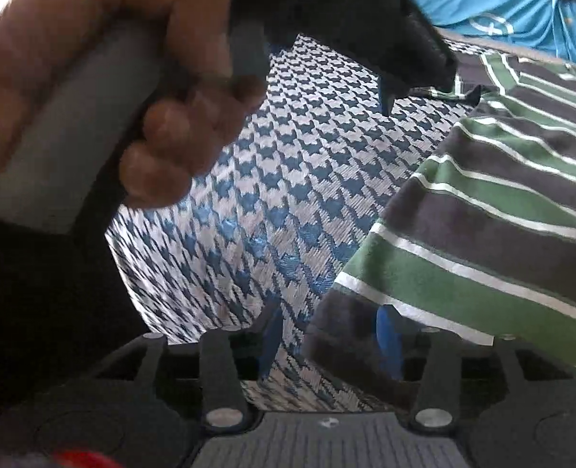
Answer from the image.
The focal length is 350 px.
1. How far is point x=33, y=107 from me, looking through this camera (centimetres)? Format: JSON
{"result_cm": 7.2}
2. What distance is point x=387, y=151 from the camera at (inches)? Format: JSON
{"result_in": 9.4}
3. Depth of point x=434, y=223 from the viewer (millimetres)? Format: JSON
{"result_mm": 179}
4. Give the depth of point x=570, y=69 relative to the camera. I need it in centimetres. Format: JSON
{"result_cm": 32.9}
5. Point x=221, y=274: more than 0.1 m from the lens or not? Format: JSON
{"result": true}
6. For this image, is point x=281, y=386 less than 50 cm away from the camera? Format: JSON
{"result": true}
